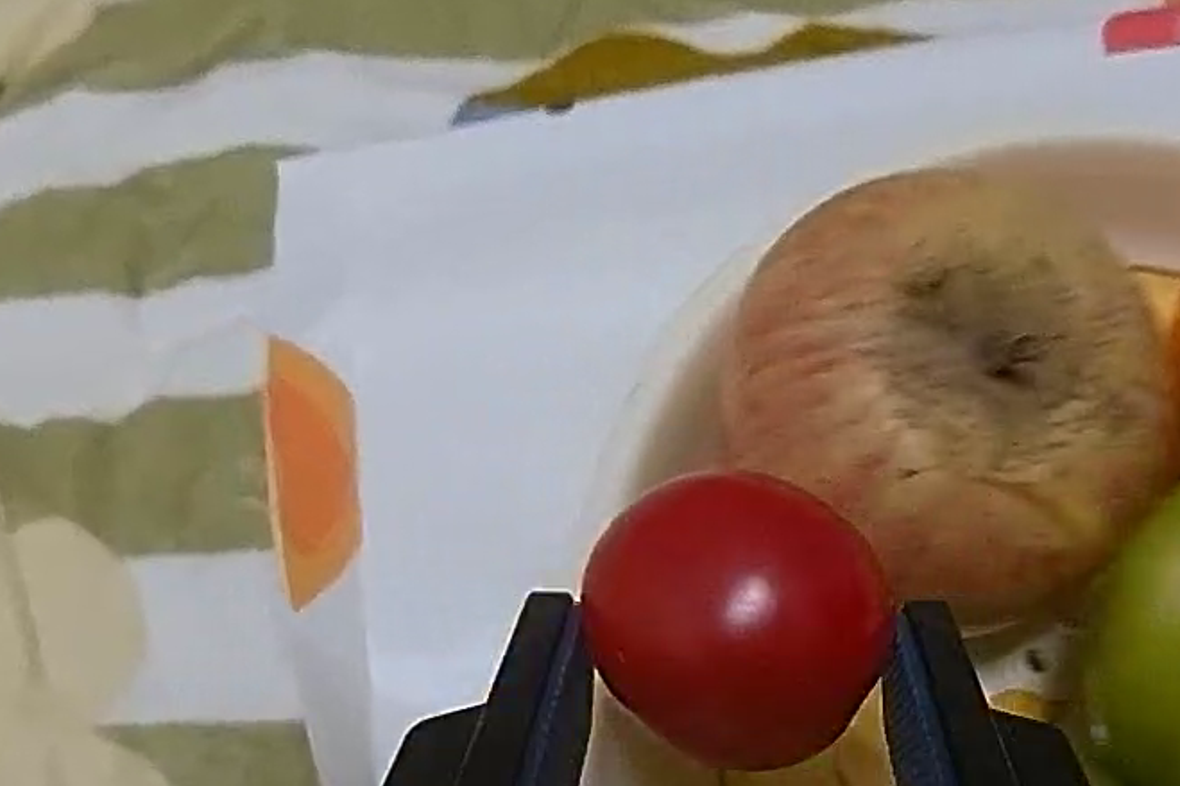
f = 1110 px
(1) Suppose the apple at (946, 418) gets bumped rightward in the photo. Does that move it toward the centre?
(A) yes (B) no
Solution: (B)
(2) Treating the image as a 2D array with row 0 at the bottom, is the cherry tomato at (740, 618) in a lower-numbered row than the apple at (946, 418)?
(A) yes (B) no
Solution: (A)
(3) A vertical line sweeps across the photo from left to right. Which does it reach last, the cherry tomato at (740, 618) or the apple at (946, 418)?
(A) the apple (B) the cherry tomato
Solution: (A)
